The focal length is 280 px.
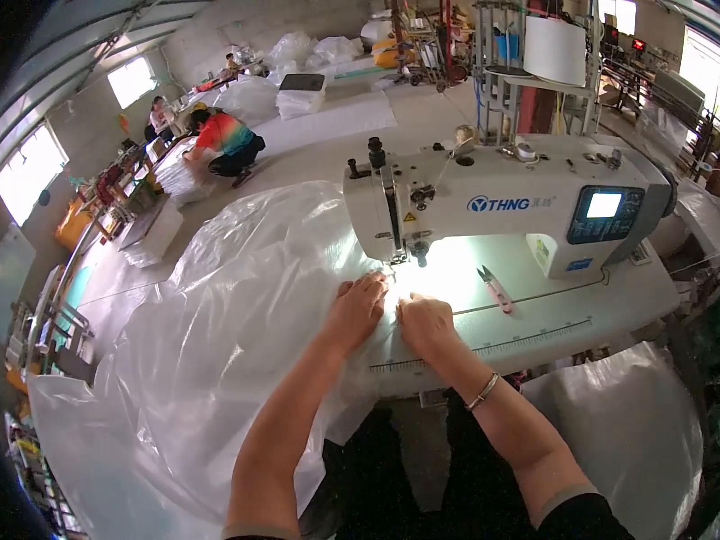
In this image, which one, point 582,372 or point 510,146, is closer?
point 510,146

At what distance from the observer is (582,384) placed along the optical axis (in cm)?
51.2

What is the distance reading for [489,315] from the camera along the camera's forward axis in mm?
395

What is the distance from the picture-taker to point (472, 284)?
432mm

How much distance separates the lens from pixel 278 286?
0.434 meters

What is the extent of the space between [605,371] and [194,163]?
2821 mm

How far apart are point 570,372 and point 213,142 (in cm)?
274.8

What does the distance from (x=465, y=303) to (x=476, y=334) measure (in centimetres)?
5.5

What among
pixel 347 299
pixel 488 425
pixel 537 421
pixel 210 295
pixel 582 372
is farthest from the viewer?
pixel 582 372

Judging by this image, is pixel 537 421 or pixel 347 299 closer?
pixel 537 421

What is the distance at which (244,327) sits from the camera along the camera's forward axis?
1.306 ft

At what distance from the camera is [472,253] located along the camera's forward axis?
472mm

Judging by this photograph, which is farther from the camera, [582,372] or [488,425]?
[582,372]

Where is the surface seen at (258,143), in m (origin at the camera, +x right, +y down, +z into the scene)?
(-0.897, -1.081, 2.088)

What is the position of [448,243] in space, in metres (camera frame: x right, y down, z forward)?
(0.165, -0.050, 0.499)

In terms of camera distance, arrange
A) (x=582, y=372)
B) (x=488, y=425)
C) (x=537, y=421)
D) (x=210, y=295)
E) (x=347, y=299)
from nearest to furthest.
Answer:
1. (x=537, y=421)
2. (x=488, y=425)
3. (x=210, y=295)
4. (x=347, y=299)
5. (x=582, y=372)

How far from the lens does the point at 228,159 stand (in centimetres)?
201.5

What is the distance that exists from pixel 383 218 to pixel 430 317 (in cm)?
15.2

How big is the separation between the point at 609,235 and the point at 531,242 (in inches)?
6.36

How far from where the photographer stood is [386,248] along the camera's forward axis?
0.373 m

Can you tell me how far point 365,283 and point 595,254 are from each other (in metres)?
0.436

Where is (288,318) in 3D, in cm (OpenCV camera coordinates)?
(-11.9, 7.9, 44.1)

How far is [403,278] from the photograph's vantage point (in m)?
0.473
